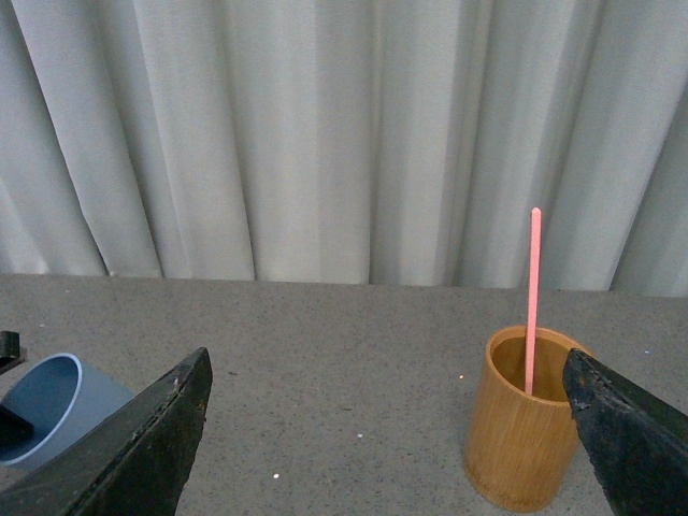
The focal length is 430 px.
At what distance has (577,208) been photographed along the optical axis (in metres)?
0.59

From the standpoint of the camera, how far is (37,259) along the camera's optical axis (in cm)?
65.2

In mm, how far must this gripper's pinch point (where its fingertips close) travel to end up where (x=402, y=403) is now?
365

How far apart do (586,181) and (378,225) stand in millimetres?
284

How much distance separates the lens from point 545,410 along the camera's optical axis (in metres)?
0.28

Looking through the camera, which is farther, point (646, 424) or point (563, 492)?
point (563, 492)

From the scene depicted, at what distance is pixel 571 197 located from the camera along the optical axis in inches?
23.33

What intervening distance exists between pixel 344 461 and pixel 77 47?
522 millimetres

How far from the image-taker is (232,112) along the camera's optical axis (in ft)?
1.75

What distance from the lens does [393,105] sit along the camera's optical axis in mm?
529

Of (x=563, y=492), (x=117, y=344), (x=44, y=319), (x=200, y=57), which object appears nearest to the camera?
(x=563, y=492)

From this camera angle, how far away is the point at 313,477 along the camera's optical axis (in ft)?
1.22

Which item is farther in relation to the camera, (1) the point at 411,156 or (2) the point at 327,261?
(2) the point at 327,261

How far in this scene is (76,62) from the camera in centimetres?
47.9

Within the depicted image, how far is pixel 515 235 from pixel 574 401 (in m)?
0.53

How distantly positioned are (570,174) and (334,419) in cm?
45.3

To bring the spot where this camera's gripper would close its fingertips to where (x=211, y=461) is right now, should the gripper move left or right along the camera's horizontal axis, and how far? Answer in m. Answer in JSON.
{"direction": "left", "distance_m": 0.128}

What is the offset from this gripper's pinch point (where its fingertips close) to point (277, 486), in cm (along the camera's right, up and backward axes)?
(-6.5, -16.9, -26.4)

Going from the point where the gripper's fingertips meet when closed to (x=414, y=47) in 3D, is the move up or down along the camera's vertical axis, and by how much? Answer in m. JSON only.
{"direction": "up", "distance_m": 0.268}

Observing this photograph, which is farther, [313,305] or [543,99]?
[313,305]

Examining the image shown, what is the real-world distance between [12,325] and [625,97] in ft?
2.66

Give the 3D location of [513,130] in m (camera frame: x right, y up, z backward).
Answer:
(0.212, 0.167, -0.535)

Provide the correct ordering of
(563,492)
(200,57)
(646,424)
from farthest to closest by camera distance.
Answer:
(200,57) → (563,492) → (646,424)

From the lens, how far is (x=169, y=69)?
0.48 meters

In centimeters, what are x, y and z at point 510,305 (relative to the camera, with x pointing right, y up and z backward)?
(22.8, -5.9, -58.7)

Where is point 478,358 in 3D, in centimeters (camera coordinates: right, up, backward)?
(15.6, -11.1, -49.6)

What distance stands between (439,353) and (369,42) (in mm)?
368
